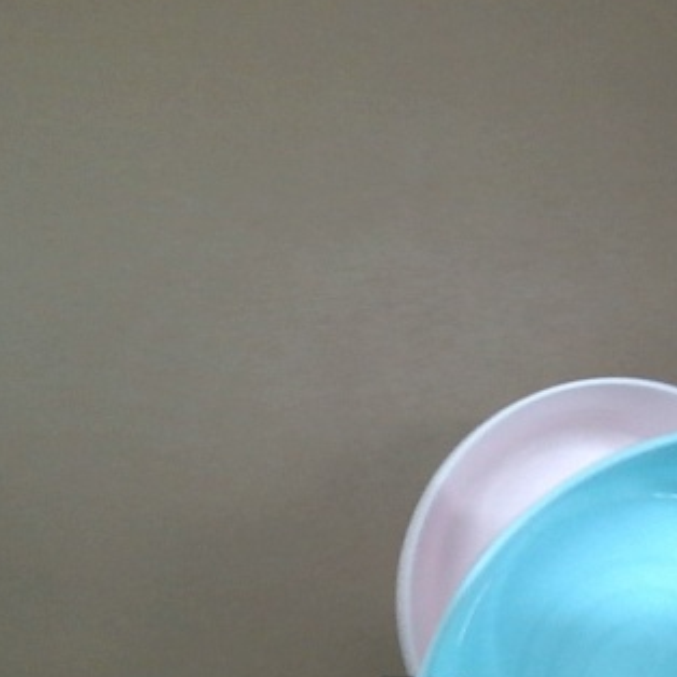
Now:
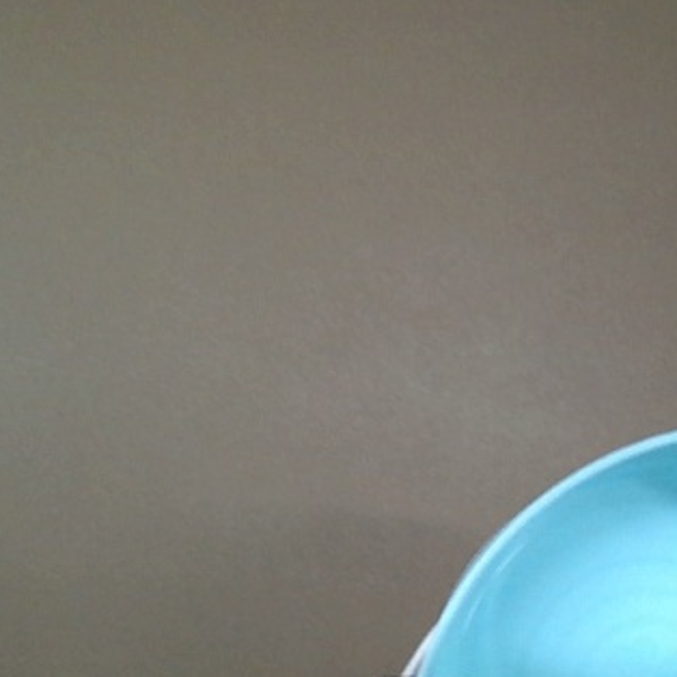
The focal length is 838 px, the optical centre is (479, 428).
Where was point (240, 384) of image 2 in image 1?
[243, 261]
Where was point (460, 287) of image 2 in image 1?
[450, 156]
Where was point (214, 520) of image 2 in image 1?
[227, 391]
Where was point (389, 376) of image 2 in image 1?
[386, 245]
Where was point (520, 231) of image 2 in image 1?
[505, 99]
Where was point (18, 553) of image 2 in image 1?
[42, 433]
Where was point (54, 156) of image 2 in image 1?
[44, 48]
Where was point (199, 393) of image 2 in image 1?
[204, 271]
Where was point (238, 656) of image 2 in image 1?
[259, 515]
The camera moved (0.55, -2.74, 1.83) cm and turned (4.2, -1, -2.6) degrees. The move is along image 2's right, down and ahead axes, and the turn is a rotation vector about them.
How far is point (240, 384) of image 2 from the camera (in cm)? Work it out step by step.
Same point in image 1: (243, 261)
Lens distortion: small
With the camera's turn undone = (243, 261) rotated by (-4.2, 1, 2.6) degrees = (268, 315)
Parallax in y = 315 - 384 = -69 px
Pixels from centre = 315 - 428 = -113 px
Depth = (focal length × move down - pixels from centre × move ahead) / parallax = (838 × (-2.74) - (-113) × 1.83) / (-69) = (-2296.12 - (-206.79)) / (-69) = -2089.33 / (-69) = 30.3 cm
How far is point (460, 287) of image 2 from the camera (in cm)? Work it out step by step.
Same point in image 1: (450, 156)
Lens distortion: small
With the camera's turn undone = (450, 156) rotated by (-4.2, 1, 2.6) degrees = (476, 222)
Parallax in y = 222 - 287 = -65 px
Pixels from centre = 222 - 428 = -206 px
Depth = (focal length × move down - pixels from centre × move ahead) / parallax = (838 × (-2.74) - (-206) × 1.83) / (-65) = (-2296.12 - (-376.98)) / (-65) = -1919.14 / (-65) = 29.5 cm
